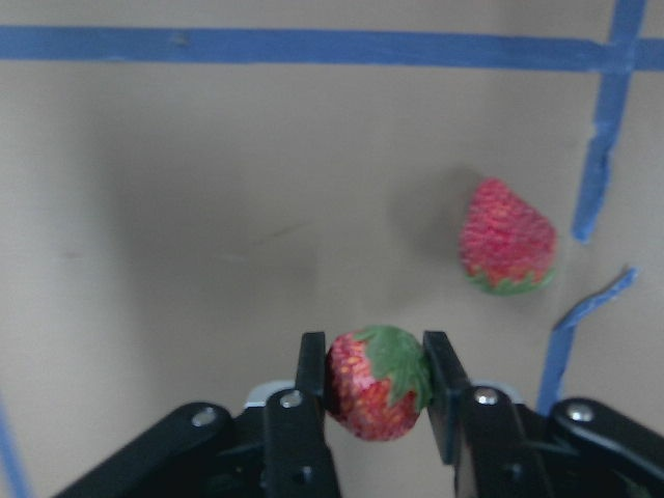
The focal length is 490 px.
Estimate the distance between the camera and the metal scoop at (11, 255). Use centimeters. I can't find the metal scoop in this picture.
How far is the point at (297, 113) from where the picture was taken? Use centimeters. approx. 15.8 centimeters
